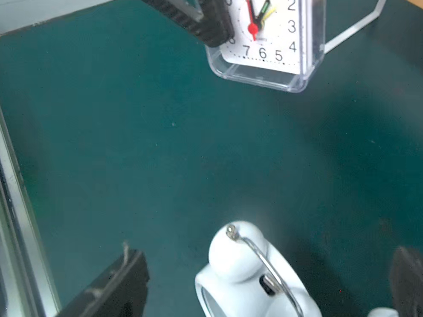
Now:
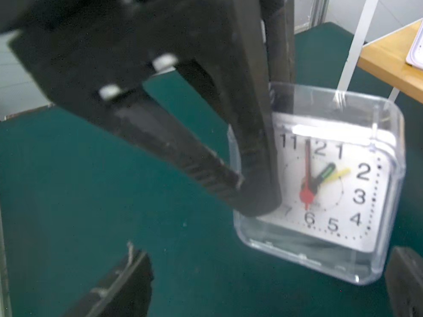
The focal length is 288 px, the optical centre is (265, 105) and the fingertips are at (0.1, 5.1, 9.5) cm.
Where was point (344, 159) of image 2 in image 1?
out of view
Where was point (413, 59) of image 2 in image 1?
out of view
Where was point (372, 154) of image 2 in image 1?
out of view
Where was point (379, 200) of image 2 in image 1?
[304, 25]
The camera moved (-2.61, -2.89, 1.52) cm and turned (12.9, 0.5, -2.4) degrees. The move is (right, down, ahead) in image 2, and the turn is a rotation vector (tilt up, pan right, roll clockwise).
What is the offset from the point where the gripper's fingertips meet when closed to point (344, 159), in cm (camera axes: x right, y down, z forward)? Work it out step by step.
In image 1: out of view, so can't triangulate
Estimated depth: about 9.5 cm
Right of the camera = (x - centre x) * depth / focal length = (344 - 265) * 9.5 / 288 = 2.6 cm
Down from the camera = (y - centre y) * depth / focal length = (159 - 105) * 9.5 / 288 = 1.8 cm
From the fingertips = (right, down, depth) - fingertips = (2.6, 1.8, 9.5) - (0.1, 5.1, 9.5) = (2.5, -3.3, 0.0) cm
If I closed now, would that point be between the fingertips? no
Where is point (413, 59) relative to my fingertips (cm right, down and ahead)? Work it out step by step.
In image 1: out of view, so can't triangulate
Estimated depth: about 28.7 cm
Right of the camera: about 14.8 cm
Down from the camera: about -4.2 cm
From the fingertips = (right, down, depth) - fingertips = (14.8, -4.2, 28.7) - (0.1, 5.1, 9.5) = (14.7, -9.3, 19.2) cm
If I closed now, would that point be between the fingertips? no
